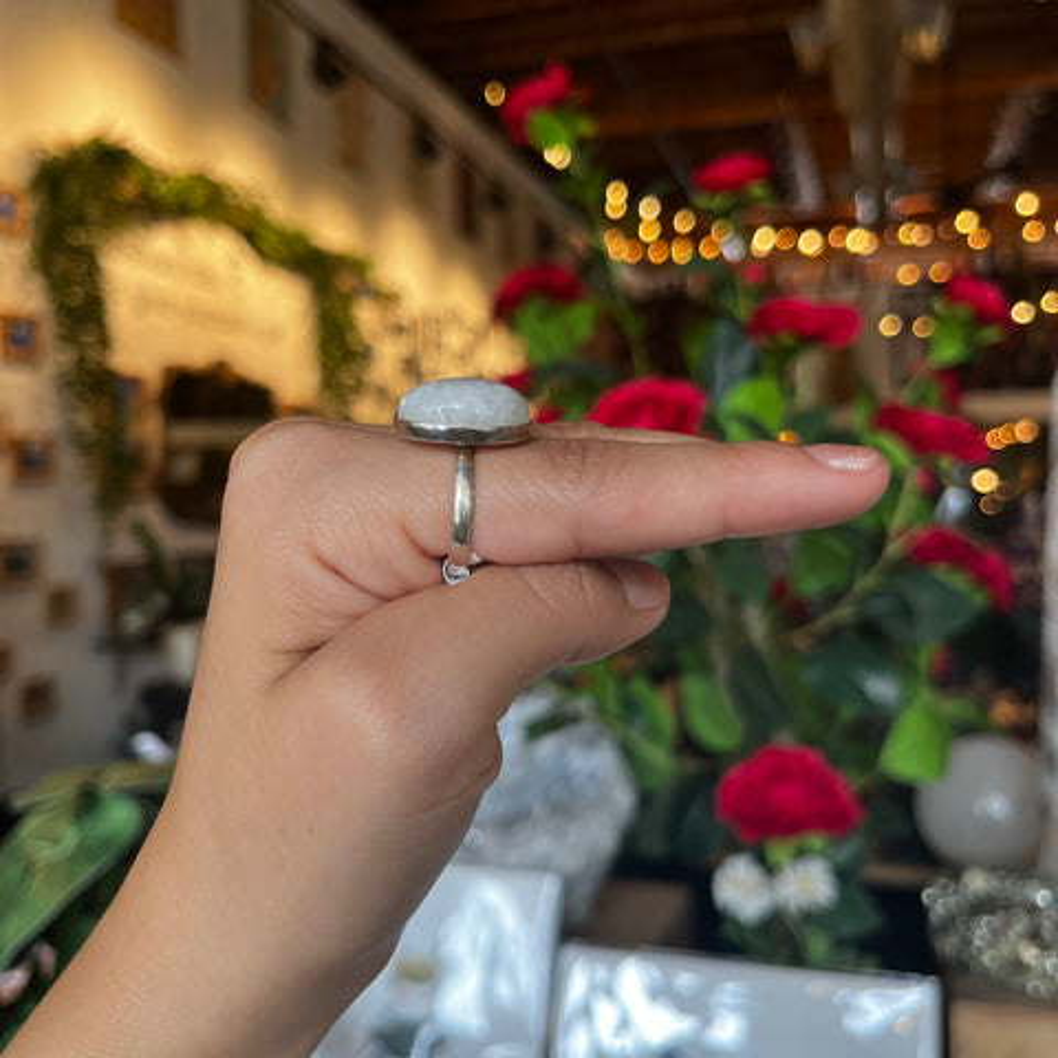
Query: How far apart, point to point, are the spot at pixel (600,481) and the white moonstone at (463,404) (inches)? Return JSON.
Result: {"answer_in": 1}
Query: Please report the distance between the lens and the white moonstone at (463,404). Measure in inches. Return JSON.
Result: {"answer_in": 10}
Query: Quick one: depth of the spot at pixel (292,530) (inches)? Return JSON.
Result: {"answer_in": 10}
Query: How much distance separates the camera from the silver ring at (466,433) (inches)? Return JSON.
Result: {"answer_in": 10}
